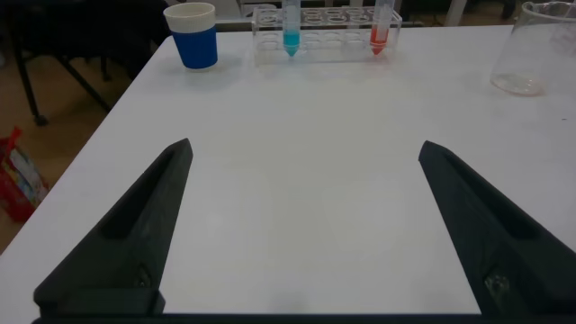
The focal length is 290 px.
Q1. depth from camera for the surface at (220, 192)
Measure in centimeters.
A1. Approximately 29.4cm

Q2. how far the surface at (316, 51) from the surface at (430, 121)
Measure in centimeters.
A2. Approximately 24.0cm

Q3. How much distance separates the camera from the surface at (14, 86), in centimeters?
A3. Approximately 195.8cm

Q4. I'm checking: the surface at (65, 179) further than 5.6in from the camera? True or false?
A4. True

